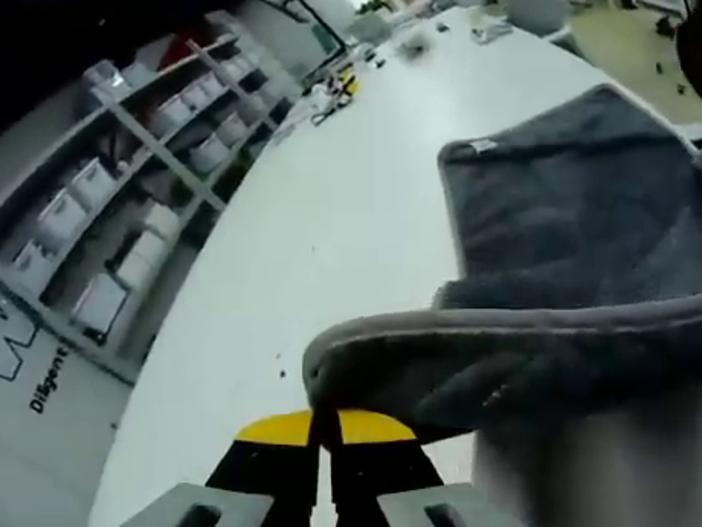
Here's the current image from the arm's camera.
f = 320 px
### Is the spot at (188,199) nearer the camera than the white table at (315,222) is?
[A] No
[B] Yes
A

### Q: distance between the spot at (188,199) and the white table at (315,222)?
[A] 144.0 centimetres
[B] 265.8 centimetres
B

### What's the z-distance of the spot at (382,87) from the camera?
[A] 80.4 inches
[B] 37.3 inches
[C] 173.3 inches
B

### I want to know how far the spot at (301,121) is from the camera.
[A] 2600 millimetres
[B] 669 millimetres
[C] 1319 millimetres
C

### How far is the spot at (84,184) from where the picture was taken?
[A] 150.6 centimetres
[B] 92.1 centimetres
A

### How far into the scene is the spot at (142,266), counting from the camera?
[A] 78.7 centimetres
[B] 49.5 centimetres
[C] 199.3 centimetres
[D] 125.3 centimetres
C

